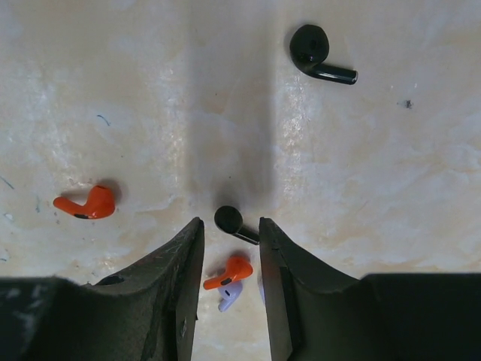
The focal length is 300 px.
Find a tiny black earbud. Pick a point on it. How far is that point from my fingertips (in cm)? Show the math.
Where the fingertips would meet: at (233, 223), depth ≈ 14.9 cm
Tiny black earbud: at (310, 43), depth ≈ 11.7 cm
Ahead = object depth − fingertip depth = 11.7 − 14.9 = -3.2 cm
Right of the fingertips ≈ 3.1 cm
Down from the fingertips ≈ -7.6 cm
Distance = √(ahead² + right² + down²) = √((-3.2)² + 3.1² + (-7.6)²) = 8.8 cm
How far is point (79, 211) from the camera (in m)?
0.145
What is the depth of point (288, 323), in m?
0.069
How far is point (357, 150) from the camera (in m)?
0.146
